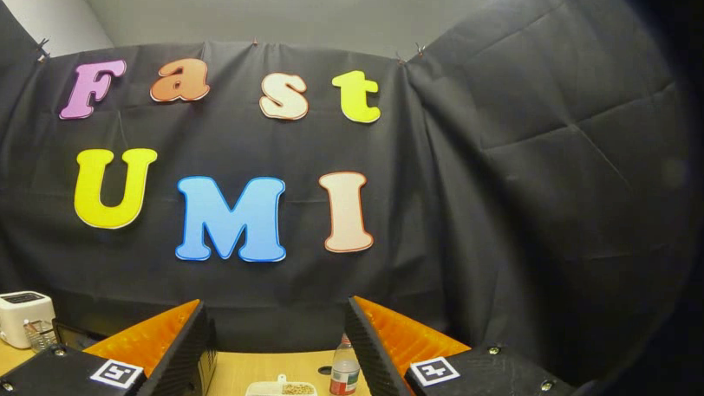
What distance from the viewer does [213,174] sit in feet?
2.57

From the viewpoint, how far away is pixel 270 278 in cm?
78.0

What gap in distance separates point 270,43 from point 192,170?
2.367 ft

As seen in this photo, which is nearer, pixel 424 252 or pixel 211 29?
pixel 424 252

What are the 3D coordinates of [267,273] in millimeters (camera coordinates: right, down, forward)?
(-242, 259, 780)

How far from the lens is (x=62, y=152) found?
22.75 inches

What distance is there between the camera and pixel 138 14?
4.467ft

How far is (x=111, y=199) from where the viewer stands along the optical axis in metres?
0.65

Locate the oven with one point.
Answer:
[202, 373]

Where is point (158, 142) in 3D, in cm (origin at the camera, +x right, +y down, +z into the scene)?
(-62.4, -20.9, 73.7)

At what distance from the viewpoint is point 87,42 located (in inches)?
45.70

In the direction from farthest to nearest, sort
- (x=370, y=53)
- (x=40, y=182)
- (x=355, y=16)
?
(x=355, y=16), (x=370, y=53), (x=40, y=182)

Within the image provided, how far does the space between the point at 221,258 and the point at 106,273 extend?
1.328ft

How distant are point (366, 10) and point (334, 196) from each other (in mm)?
1812

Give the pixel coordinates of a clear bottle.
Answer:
(343, 372)

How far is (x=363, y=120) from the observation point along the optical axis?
1035mm

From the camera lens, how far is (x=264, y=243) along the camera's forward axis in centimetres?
78.9

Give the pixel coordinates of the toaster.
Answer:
(20, 316)

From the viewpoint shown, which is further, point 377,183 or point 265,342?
point 377,183

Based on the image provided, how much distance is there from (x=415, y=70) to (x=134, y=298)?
1.55 metres
